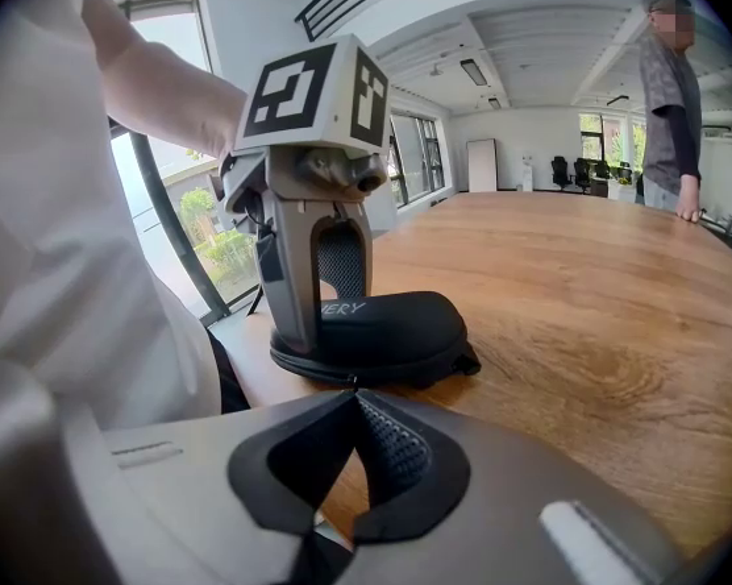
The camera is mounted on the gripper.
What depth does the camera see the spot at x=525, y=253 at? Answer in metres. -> 0.26
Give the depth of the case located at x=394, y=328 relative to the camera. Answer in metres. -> 0.12
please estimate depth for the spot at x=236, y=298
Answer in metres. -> 2.34
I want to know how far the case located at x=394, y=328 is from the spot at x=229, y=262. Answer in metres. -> 2.80
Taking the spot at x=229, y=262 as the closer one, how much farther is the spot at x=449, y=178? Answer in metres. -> 2.62
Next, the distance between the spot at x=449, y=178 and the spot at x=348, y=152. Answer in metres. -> 6.10
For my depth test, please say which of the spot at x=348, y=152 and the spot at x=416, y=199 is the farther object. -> spot at x=416, y=199
